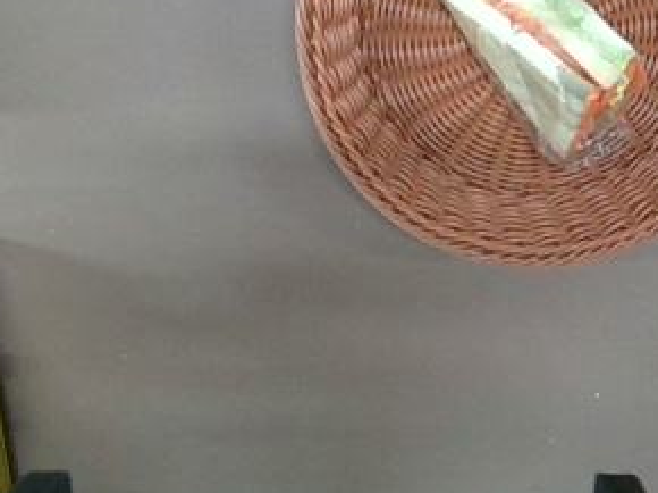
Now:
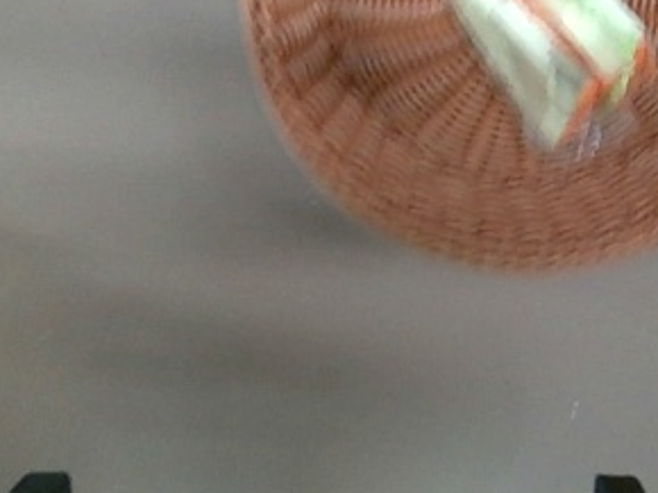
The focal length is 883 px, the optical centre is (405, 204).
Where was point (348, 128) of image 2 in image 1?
[387, 154]
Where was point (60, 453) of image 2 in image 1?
[135, 464]
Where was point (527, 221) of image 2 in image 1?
[545, 225]
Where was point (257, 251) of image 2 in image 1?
[310, 269]
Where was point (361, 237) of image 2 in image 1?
[401, 251]
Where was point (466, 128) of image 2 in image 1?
[487, 149]
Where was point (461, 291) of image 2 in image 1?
[490, 295]
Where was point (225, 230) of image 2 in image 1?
[282, 253]
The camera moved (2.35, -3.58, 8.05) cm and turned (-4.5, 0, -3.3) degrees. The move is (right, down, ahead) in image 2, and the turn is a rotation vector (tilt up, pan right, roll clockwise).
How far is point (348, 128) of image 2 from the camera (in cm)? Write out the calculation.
Match in image 1: (387, 154)
Lens distortion: small
Corrected for the turn = (387, 154) rotated by (4.5, 0, 3.3) degrees = (392, 83)
Shift in y = 83 - 128 = -45 px
Pixels from centre = 83 - 204 = -121 px
Depth = (focal length * move down - pixels from centre * move ahead) / shift = (883 * (-3.58) - (-121) * 8.05) / (-45) = (-3161.14 - (-974.05)) / (-45) = -2187.09 / (-45) = 48.6 cm
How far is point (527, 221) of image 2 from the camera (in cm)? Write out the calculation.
Match in image 1: (545, 225)
Lens distortion: small
Corrected for the turn = (545, 225) rotated by (4.5, 0, 3.3) degrees = (546, 164)
Shift in y = 164 - 221 = -57 px
Pixels from centre = 164 - 204 = -40 px
Depth = (focal length * move down - pixels from centre * move ahead) / shift = (883 * (-3.58) - (-40) * 8.05) / (-57) = (-3161.14 - (-322)) / (-57) = -2839.14 / (-57) = 49.8 cm
